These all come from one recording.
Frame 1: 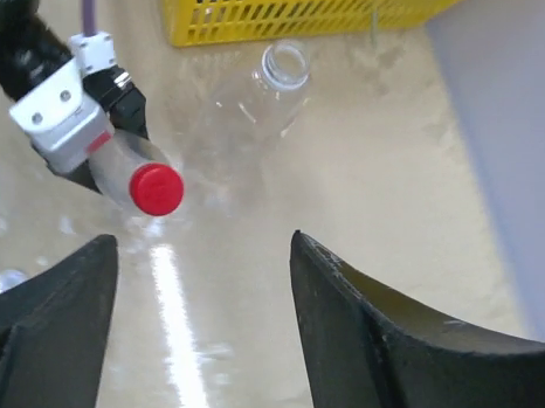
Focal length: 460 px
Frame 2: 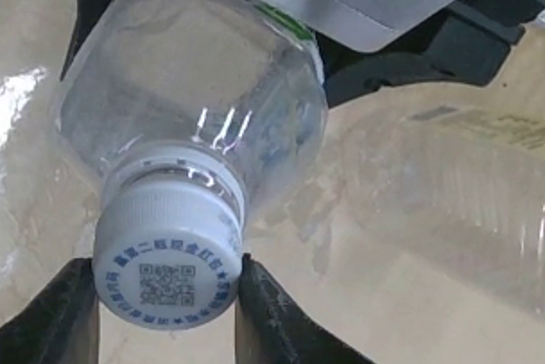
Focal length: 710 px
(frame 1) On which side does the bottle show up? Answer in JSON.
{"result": "left"}
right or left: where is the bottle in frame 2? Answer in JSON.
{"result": "left"}
